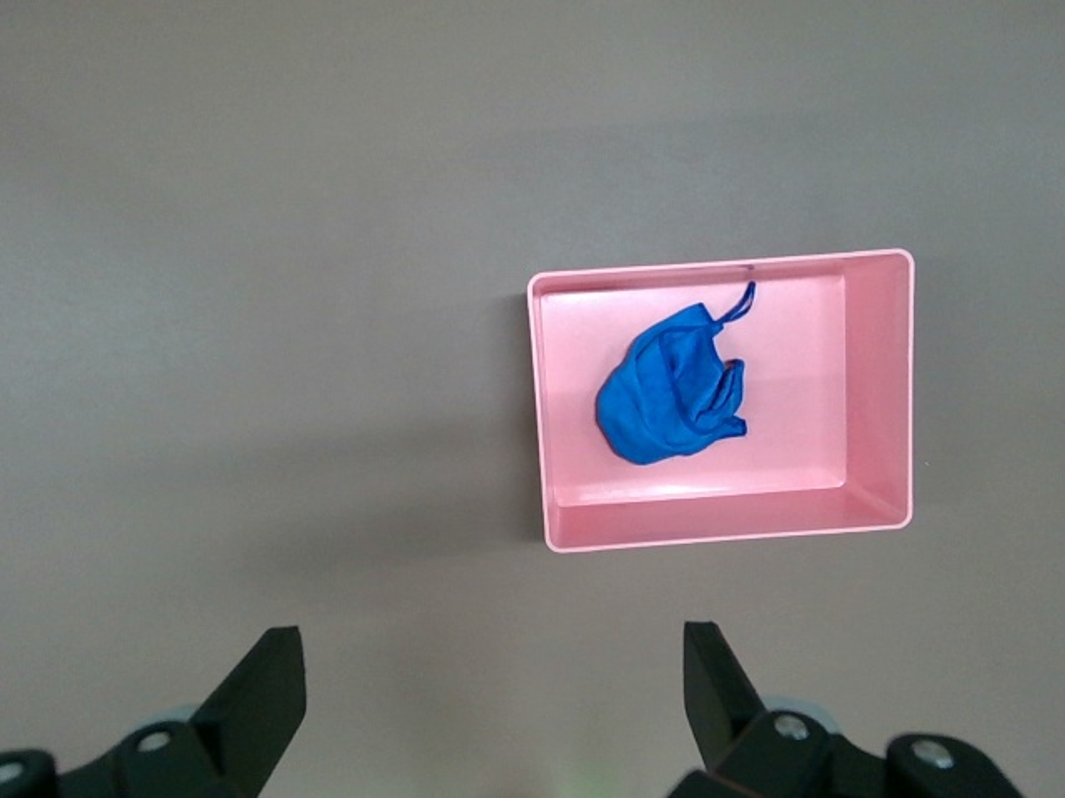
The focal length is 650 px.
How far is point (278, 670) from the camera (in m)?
0.136
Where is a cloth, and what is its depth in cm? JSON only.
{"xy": [668, 403], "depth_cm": 61.1}
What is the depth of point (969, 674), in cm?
67.8
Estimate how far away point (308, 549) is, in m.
0.662
